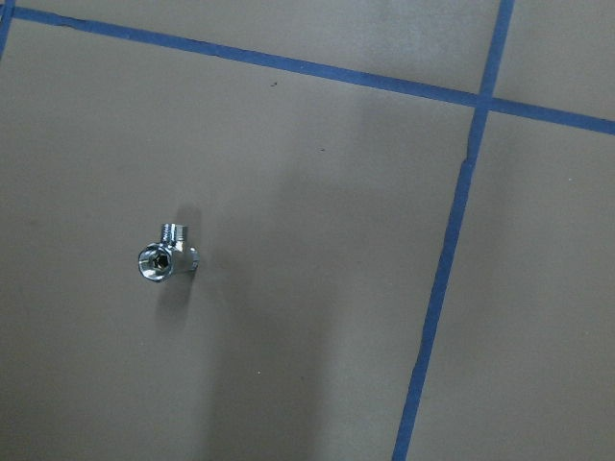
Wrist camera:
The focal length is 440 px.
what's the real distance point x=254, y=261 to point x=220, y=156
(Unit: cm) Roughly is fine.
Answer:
approx 9 cm
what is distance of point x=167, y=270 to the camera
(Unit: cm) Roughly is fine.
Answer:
That's 31 cm.
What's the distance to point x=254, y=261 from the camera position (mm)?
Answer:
It's about 353 mm away.
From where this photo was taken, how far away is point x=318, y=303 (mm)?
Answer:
Estimated at 347 mm.
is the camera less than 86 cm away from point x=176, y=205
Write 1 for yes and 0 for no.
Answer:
1
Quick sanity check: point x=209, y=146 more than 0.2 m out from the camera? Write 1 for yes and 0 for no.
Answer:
1
